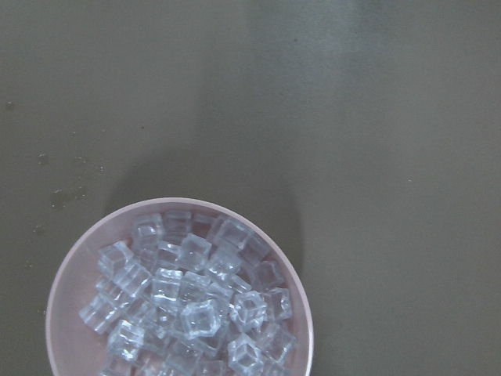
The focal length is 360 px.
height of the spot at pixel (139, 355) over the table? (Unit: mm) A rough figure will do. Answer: 59
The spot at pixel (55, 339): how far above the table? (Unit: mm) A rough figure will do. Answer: 92
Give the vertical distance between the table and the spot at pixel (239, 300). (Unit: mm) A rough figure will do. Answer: 56
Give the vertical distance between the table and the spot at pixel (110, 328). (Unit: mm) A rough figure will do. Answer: 59
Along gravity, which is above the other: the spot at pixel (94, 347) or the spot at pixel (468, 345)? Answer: spot at pixel (94, 347)
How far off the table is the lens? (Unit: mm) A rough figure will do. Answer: 355
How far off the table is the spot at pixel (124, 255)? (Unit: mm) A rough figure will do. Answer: 56
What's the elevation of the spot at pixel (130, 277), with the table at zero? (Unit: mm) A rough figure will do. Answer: 59
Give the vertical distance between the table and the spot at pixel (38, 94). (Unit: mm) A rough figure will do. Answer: 0
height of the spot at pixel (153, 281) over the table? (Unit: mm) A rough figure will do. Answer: 59
